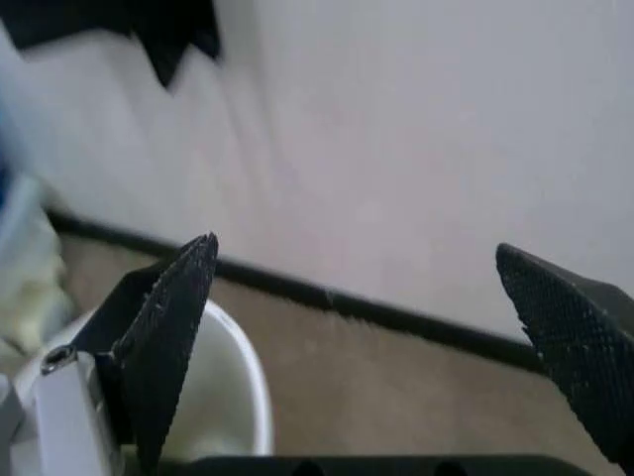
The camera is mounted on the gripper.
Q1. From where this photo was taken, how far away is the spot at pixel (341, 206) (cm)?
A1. 49.8 cm.

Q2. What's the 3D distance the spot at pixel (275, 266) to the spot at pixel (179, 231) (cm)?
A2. 21.4 cm.

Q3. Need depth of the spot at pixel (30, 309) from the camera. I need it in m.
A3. 0.590 m.

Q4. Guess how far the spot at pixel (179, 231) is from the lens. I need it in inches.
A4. 26.2 in.

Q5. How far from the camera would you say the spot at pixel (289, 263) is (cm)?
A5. 61.8 cm.

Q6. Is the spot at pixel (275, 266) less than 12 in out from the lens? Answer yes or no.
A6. No.

